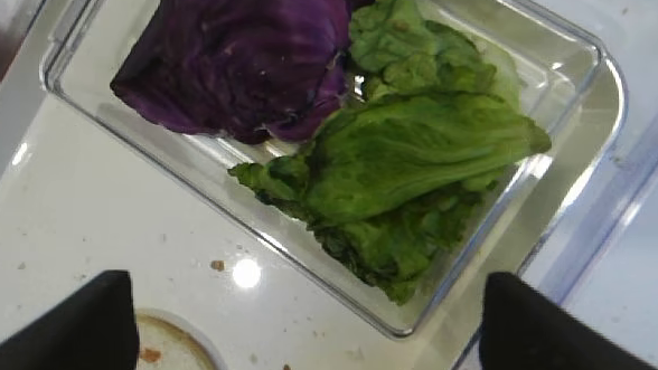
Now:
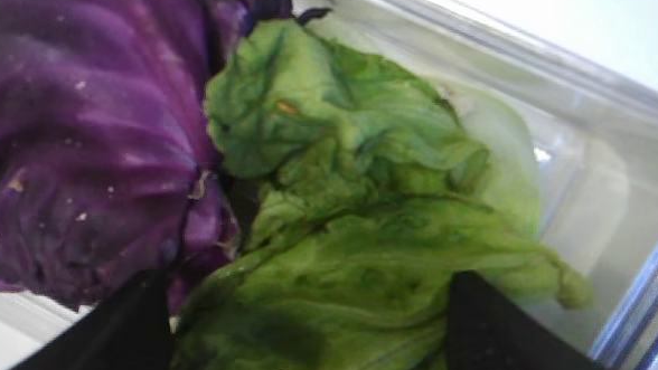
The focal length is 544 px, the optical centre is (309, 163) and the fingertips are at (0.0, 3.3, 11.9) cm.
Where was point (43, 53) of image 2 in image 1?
out of view
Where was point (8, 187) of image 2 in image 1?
[224, 51]
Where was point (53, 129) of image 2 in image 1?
[260, 19]
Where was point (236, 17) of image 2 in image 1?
out of view
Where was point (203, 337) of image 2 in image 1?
[326, 148]
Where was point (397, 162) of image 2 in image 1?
[455, 66]
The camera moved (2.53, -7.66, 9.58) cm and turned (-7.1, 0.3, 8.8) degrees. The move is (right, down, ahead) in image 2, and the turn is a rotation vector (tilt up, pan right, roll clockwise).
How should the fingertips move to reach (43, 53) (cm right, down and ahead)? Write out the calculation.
Same point in image 1: out of view, so can't triangulate
Estimated depth ≈ 11.9 cm
Right of the camera = (x - centre x) · depth / focal length = (43 - 309) · 11.9 / 544 = -5.8 cm
Down from the camera = (y - centre y) · depth / focal length = (53 - 163) · 11.9 / 544 = -2.4 cm
Offset = (right, down, depth) - fingertips = (-5.8, -2.4, 11.9) - (0.0, 3.3, 11.9) = (-5.8, -5.7, 0.0) cm
Between the fingers? no
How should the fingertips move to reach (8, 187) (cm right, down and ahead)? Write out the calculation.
Same point in image 1: (224, 51)
Lens distortion: small
Corrected for the turn = (224, 51) rotated by (7.1, -0.3, -8.8) degrees = (196, -6)
Disparity in y = -6 - 187 = -193 px
Pixels from centre = -6 - 163 = -169 px
Depth = (focal length · move down - pixels from centre · move ahead) / disparity = (544 · (-7.66) - (-169) · 9.58) / (-193) = (-4167.04 - (-1619.02)) / (-193) = -2548.02 / (-193) = 13.2 cm
Right of the camera = (x - centre x) · depth / focal length = (8 - 309) · 13.2 / 544 = -7.3 cm
Down from the camera = (y - centre y) · depth / focal length = (187 - 163) · 13.2 / 544 = 0.6 cm
Offset = (right, down, depth) - fingertips = (-7.3, 0.6, 13.2) - (0.0, 3.3, 11.9) = (-7.3, -2.7, 1.3) cm
Between the fingers? no
